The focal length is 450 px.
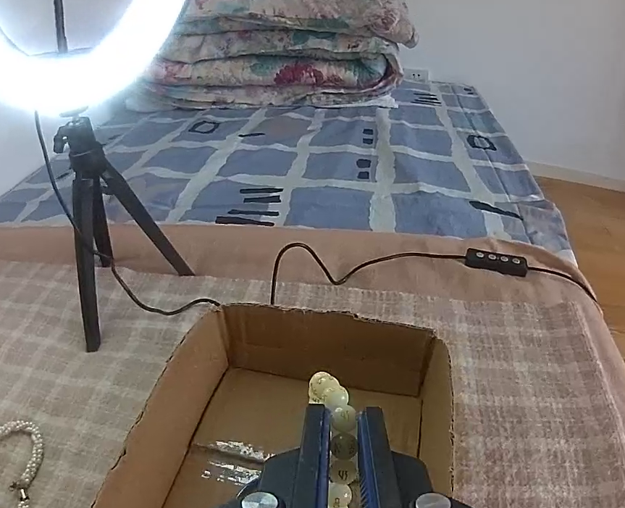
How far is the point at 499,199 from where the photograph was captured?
0.64 meters

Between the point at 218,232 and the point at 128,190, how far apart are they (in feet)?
0.48

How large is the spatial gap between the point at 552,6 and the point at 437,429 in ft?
4.85

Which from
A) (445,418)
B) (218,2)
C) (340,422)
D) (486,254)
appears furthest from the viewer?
(218,2)

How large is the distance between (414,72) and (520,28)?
0.40 meters

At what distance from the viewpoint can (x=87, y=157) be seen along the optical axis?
1.133 feet

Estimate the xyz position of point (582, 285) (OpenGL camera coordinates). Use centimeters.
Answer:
(30.2, -2.9, -43.5)

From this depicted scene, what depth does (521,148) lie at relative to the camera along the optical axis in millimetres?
1451

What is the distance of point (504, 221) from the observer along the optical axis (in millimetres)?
567

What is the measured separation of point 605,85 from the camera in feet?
4.06

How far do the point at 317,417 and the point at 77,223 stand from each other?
328 millimetres

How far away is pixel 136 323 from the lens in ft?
1.28

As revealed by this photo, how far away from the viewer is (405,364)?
301mm

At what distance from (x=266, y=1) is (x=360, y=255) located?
726 mm

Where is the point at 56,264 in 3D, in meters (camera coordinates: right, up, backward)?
(-0.310, -0.005, -0.476)

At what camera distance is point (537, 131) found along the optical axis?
1.41m

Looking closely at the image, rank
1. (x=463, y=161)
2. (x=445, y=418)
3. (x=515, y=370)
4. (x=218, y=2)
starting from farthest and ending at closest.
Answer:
(x=218, y=2) → (x=463, y=161) → (x=515, y=370) → (x=445, y=418)

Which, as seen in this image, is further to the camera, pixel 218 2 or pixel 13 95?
pixel 218 2

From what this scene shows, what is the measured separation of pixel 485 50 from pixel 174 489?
1491mm

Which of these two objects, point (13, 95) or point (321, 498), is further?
point (13, 95)

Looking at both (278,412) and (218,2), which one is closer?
(278,412)

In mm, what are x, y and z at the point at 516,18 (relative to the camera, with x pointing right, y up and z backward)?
(646, 791, -1207)

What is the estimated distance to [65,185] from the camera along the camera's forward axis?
2.407 ft
